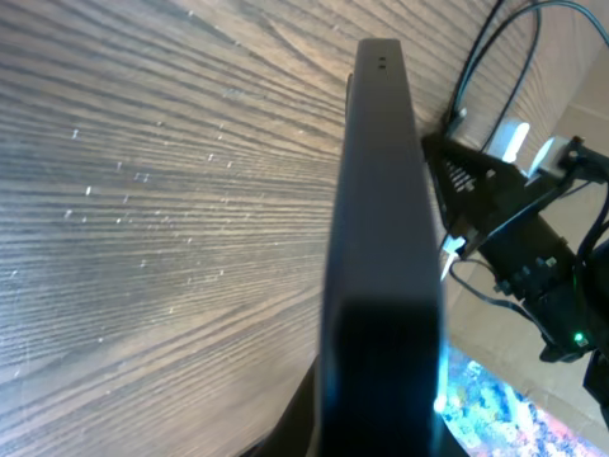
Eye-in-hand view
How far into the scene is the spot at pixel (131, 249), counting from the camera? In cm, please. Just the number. 19.0
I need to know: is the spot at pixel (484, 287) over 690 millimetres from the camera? Yes.
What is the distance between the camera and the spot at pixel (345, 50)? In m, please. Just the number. 0.225
